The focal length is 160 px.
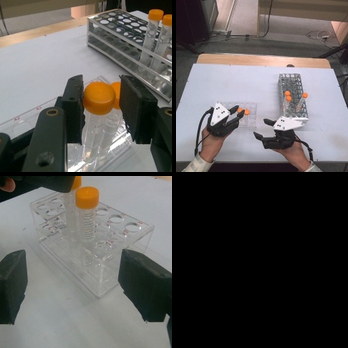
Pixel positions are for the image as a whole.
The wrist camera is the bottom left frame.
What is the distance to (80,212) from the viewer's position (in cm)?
14.4

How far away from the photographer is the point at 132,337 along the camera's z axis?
176 millimetres

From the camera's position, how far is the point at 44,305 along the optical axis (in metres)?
0.197

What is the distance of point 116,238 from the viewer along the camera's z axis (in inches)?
6.87

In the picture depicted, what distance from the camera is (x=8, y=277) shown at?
6.8cm

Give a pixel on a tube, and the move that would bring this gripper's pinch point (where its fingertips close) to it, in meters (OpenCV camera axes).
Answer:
[87, 197], offset (0.009, -0.061, 0.021)

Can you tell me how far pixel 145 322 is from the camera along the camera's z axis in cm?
18.7

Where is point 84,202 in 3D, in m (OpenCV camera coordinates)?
(-0.001, -0.052, 0.135)

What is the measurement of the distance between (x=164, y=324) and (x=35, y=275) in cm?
17.5

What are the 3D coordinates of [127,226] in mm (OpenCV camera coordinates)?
(47, -41, 189)

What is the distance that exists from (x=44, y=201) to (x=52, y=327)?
0.589ft

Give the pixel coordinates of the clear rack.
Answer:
(111, 265)

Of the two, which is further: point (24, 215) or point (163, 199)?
point (163, 199)

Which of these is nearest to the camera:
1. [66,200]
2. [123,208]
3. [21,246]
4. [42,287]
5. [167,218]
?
[66,200]

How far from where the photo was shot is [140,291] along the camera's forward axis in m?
0.084

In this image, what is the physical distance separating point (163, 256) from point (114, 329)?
5.53 inches

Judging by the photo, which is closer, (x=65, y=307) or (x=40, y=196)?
(x=65, y=307)

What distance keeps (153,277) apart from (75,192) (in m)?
0.113

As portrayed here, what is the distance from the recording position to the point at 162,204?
1.149 ft
